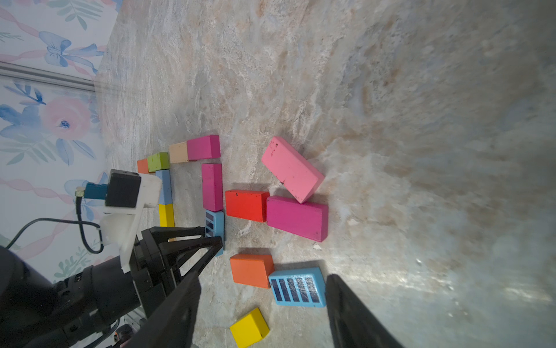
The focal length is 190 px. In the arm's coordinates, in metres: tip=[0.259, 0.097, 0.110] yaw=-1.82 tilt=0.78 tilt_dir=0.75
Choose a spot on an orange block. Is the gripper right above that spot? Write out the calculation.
Orange block: at (252, 267)
Where the gripper would land: (340, 228)
Offset right in the picture ≈ -0.096 m
Offset up in the picture ≈ -0.061 m
Picture right, in the arm's axes = (cos(yaw), sin(yaw)) = (cos(-1.82), sin(-1.82)) = (-0.247, -0.969)
Picture up, in the arm's axes = (-sin(yaw), cos(yaw)) = (0.969, -0.247)
Move = offset right × picture right + offset up × picture up = -0.096 × (-0.247, -0.969) + (-0.061) × (0.969, -0.247) = (-0.035, 0.108) m
Target = tip + move = (0.259, 0.097) + (-0.035, 0.108) = (0.224, 0.205) m
Distance to move = √((-0.035)² + 0.108²) = 0.114 m
Lined up (within 0.02 m)? 0.114 ≥ 0.02, so no
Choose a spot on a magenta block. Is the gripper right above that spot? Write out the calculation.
Magenta block: at (300, 219)
Where the gripper would land: (340, 228)
Offset right in the picture ≈ -0.032 m
Offset up in the picture ≈ 0.005 m
Picture right, in the arm's axes = (cos(yaw), sin(yaw)) = (cos(-1.82), sin(-1.82)) = (-0.247, -0.969)
Picture up, in the arm's axes = (-sin(yaw), cos(yaw)) = (0.969, -0.247)
Move = offset right × picture right + offset up × picture up = -0.032 × (-0.247, -0.969) + 0.005 × (0.969, -0.247) = (0.013, 0.030) m
Target = tip + move = (0.259, 0.097) + (0.013, 0.030) = (0.272, 0.127) m
Distance to move = √(0.013² + 0.030²) = 0.033 m
Lined up (within 0.02 m)? 0.033 ≥ 0.02, so no
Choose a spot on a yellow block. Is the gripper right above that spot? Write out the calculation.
Yellow block: at (250, 330)
Where the gripper would land: (340, 228)
Offset right in the picture ≈ -0.102 m
Offset up in the picture ≈ -0.139 m
Picture right, in the arm's axes = (cos(yaw), sin(yaw)) = (cos(-1.82), sin(-1.82)) = (-0.247, -0.969)
Picture up, in the arm's axes = (-sin(yaw), cos(yaw)) = (0.969, -0.247)
Move = offset right × picture right + offset up × picture up = -0.102 × (-0.247, -0.969) + (-0.139) × (0.969, -0.247) = (-0.109, 0.133) m
Target = tip + move = (0.259, 0.097) + (-0.109, 0.133) = (0.150, 0.230) m
Distance to move = √((-0.109)² + 0.133²) = 0.172 m
Lined up (within 0.02 m)? 0.172 ≥ 0.02, so no
